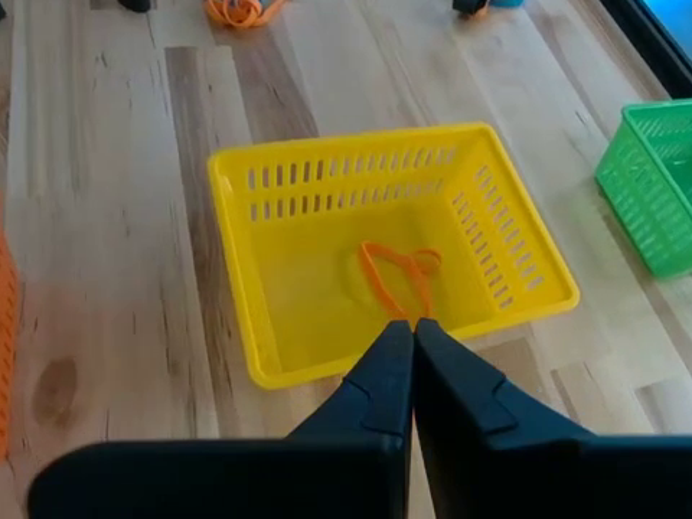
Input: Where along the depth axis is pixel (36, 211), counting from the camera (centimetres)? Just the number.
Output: 25.3
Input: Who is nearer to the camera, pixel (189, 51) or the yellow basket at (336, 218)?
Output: yellow basket at (336, 218)
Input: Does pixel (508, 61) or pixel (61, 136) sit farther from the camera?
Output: pixel (508, 61)
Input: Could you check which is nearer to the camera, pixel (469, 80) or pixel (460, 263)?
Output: pixel (460, 263)
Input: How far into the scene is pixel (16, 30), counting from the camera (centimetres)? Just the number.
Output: 30.8
